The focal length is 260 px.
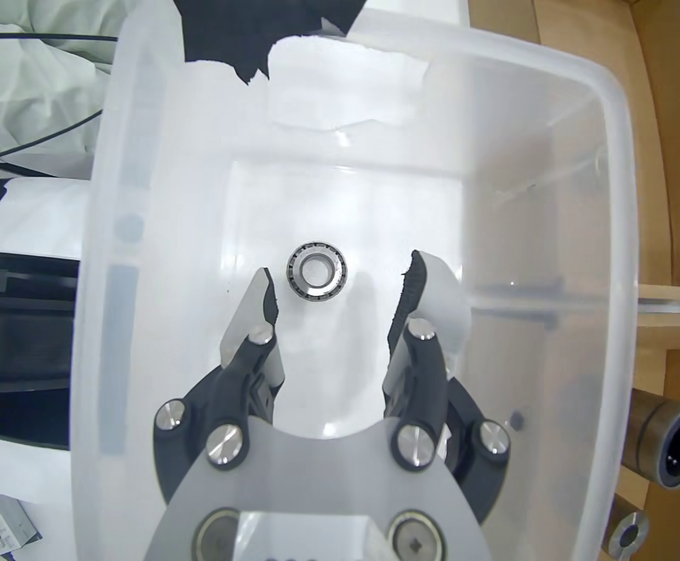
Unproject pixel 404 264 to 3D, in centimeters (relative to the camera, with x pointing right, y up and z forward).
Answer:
(5.1, 0.3, 17.7)

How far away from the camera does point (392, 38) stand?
0.087 metres

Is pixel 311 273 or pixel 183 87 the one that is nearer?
pixel 183 87

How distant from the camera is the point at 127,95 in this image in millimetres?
79

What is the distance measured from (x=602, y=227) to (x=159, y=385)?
0.822 feet

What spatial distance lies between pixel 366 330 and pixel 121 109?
0.533ft

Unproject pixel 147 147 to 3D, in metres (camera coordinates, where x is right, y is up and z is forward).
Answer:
(-0.070, 0.046, 0.093)

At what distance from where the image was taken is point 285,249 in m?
0.173

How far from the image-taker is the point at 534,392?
0.117 metres

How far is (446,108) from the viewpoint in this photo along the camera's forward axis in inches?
4.68

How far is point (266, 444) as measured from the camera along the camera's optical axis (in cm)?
5.8

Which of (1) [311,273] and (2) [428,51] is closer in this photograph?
(2) [428,51]

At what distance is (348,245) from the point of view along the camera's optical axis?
0.176m

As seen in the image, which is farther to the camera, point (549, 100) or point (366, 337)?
point (366, 337)

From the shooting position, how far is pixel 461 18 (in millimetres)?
190

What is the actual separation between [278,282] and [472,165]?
157 mm

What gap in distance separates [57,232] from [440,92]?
549 mm

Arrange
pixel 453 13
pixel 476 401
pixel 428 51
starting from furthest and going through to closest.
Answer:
pixel 453 13
pixel 476 401
pixel 428 51

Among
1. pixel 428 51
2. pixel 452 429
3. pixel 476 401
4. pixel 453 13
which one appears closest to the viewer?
pixel 452 429

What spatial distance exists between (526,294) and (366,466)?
123mm

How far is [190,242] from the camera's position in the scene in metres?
0.169

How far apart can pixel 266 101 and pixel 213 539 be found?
0.218m

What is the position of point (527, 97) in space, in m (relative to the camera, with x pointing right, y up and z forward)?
(0.088, 0.077, 0.105)
